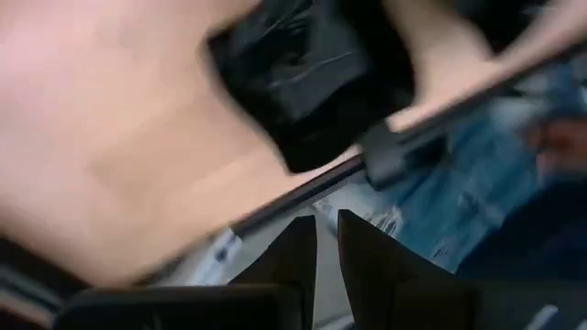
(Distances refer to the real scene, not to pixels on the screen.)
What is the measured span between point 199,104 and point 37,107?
0.080 meters

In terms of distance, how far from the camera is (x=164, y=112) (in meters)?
0.167

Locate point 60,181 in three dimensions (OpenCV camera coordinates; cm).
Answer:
(-13.9, 0.8, 17.3)

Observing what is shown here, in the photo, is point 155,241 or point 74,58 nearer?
point 74,58

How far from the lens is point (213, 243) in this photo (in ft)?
0.709

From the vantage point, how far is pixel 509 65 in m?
0.209

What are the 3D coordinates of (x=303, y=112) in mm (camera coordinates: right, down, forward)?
(4, -32, 168)

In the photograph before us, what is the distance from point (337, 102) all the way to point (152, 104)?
103 mm

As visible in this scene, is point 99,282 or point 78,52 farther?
point 99,282

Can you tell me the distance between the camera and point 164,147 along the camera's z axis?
6.96 inches

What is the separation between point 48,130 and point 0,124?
2.0 centimetres

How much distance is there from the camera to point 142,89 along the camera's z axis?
15.9 cm

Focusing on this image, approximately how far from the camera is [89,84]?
0.497ft

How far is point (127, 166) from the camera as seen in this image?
178 millimetres

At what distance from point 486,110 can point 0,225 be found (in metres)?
0.338

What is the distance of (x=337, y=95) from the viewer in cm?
16.7
